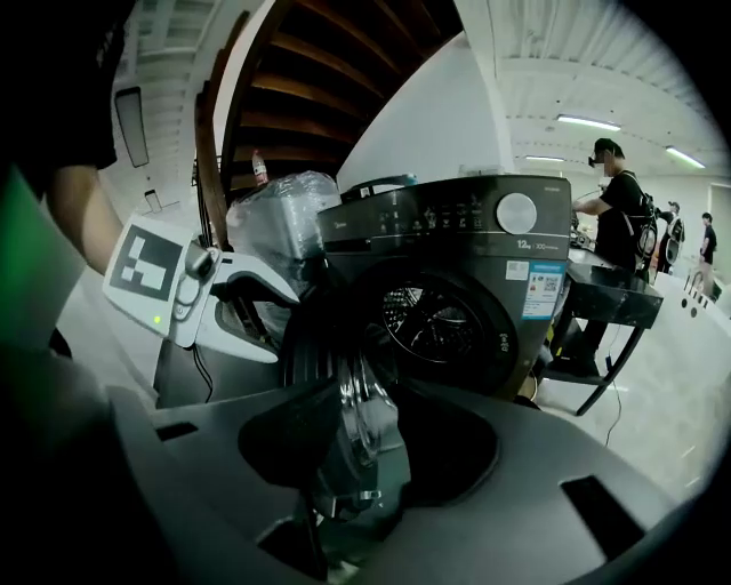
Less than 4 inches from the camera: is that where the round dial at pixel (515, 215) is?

no

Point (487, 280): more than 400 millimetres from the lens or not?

no

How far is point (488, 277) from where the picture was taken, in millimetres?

I'd say 280 millimetres.

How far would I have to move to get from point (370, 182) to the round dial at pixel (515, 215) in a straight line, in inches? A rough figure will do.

Close to 49 inches.

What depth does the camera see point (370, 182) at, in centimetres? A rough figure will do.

It's roughly 119 centimetres from the lens.

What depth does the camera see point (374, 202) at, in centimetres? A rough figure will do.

It's 35 centimetres away.

